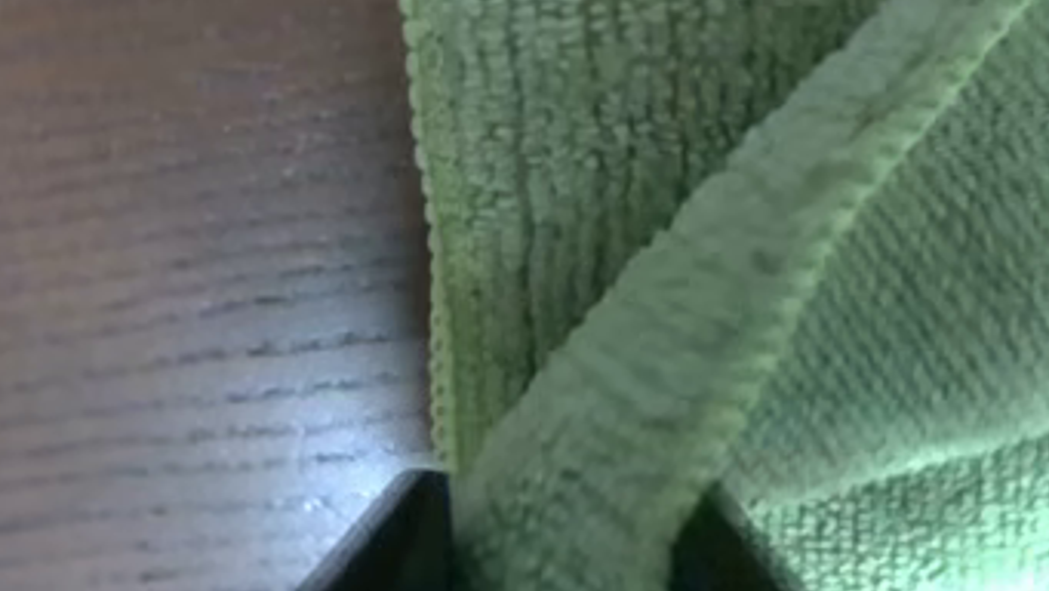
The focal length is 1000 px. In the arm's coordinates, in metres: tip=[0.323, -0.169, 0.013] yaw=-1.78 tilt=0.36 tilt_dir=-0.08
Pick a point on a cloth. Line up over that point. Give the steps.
Cloth: pixel (976, 167)
Where the gripper would land: (539, 521)
Gap right in the picture: about 0.043 m
Gap up in the picture: about 0.034 m
Picture right, in the arm's axes = (cos(yaw), sin(yaw)) = (cos(-1.78), sin(-1.78)) = (-0.208, -0.978)
Picture up, in the arm's axes = (-sin(yaw), cos(yaw)) = (0.978, -0.208)
Move = gap right * picture right + gap up * picture up = 0.043 * (-0.208, -0.978) + 0.034 * (0.978, -0.208) = (0.024, -0.049) m
Target = tip + move = (0.323, -0.169) + (0.024, -0.049) = (0.347, -0.218) m
Distance to move = sqrt(0.024^2 + (-0.049)^2) = 0.055 m
Lined up to begin with (within 0.02 m)? 0.055 >= 0.02, so no
